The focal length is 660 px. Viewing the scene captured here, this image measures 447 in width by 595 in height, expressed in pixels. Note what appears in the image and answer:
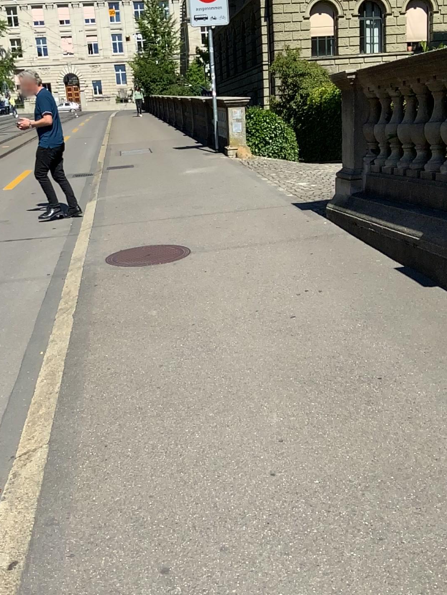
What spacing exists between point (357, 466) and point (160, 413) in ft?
3.00

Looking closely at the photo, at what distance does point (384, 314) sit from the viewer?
12.6ft

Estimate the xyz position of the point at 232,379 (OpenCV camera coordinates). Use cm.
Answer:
(4, 39, 317)

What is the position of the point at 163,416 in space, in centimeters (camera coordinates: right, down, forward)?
(-26, 52, 287)

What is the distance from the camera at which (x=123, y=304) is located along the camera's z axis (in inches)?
170

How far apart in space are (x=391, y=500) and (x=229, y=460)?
2.03 feet

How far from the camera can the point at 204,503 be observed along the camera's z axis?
226cm

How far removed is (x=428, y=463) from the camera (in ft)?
7.81

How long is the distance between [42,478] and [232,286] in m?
2.26

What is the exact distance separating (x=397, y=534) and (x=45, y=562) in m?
1.09

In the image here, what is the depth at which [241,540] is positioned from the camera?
81.1 inches

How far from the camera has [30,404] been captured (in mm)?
3140

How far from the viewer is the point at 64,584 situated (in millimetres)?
1946

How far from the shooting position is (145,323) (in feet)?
13.1

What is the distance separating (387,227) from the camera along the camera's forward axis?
16.1 ft

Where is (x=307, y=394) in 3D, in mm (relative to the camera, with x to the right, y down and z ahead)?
(374, 436, 2963)

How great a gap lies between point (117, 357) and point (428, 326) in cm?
169
